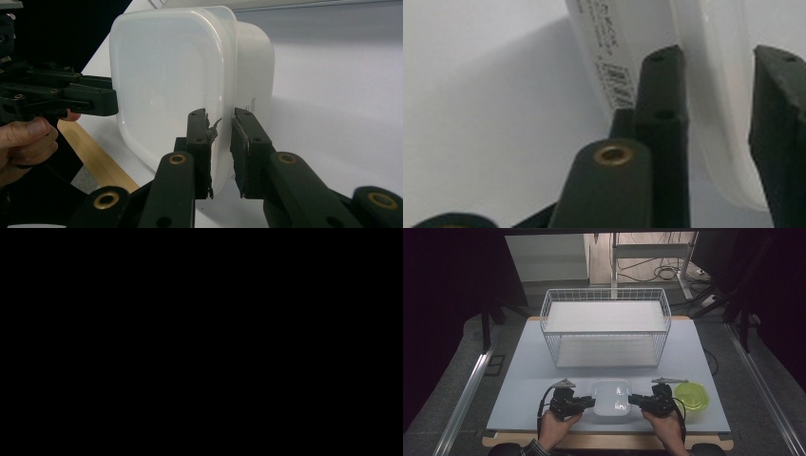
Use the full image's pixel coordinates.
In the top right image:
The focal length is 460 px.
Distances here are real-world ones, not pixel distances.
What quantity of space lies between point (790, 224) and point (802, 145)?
0.66 inches

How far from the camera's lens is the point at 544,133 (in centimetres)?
16.5

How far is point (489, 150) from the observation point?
15.8cm

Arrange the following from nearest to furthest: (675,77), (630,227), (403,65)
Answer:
(630,227) → (675,77) → (403,65)

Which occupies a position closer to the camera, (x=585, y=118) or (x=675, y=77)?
(x=675, y=77)

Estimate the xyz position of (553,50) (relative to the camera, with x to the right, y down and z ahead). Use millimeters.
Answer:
(-18, -24, 179)

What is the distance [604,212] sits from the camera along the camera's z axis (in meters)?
0.062

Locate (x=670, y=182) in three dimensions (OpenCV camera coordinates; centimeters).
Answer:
(1.2, 1.2, 8.2)

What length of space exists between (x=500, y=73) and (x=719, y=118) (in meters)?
0.091

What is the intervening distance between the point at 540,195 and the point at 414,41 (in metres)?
0.066

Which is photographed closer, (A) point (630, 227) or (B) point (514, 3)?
(A) point (630, 227)

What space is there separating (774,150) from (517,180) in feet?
0.310

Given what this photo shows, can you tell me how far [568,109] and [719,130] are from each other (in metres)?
0.076

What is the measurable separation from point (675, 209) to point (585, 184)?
0.023 m

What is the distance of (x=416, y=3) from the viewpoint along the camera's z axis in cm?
17.2

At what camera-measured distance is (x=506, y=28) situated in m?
0.178

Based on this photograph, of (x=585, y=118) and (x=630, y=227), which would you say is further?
(x=585, y=118)

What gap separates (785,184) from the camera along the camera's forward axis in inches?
3.03

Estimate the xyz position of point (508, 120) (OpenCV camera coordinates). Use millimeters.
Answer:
(-31, 2, 164)

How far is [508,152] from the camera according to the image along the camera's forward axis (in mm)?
159

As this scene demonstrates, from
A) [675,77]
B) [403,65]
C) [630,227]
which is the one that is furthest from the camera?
[403,65]

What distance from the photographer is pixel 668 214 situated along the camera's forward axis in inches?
3.27

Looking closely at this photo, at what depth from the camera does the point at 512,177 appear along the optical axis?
0.512ft
